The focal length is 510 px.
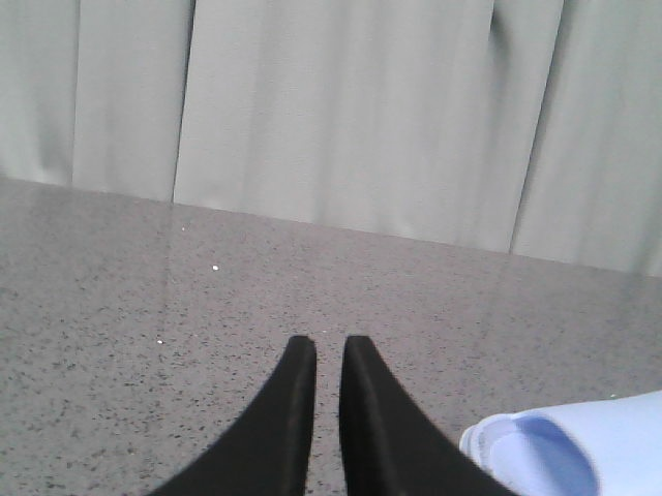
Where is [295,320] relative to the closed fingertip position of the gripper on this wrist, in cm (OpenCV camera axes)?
(-2.7, 3.8, 27.0)

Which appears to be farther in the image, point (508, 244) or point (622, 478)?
point (508, 244)

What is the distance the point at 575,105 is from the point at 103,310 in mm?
553

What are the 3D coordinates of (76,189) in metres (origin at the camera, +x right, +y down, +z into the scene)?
(-0.304, -0.045, 0.612)

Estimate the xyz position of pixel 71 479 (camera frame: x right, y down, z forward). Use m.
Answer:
(-0.109, 0.106, 0.215)

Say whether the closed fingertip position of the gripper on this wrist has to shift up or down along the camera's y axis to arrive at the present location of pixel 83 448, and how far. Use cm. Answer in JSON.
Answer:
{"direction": "down", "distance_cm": 6.7}

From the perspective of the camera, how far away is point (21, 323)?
1.052 ft

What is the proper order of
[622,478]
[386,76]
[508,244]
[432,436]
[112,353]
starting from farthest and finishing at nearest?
[508,244] > [386,76] > [112,353] > [622,478] > [432,436]

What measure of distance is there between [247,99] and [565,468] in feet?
1.576

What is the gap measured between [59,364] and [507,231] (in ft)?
1.756

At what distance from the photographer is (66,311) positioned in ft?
1.126

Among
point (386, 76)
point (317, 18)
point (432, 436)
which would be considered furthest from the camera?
point (386, 76)

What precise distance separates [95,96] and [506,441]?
54.6cm

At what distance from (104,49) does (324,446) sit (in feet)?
1.641

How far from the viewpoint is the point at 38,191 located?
579mm

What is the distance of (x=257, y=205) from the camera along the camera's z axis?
632mm

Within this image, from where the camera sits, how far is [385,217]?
652 mm

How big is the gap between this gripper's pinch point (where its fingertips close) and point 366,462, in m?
0.040

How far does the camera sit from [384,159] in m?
0.635

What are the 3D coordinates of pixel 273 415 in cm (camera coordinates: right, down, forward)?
(-0.9, 2.9, 7.9)

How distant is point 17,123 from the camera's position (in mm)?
590

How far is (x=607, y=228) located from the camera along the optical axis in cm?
68.9

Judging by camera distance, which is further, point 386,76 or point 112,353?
point 386,76

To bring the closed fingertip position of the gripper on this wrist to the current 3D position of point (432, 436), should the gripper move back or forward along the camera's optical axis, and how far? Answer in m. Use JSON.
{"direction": "back", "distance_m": 0.041}

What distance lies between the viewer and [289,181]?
627 mm

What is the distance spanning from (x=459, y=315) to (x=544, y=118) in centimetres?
31.0
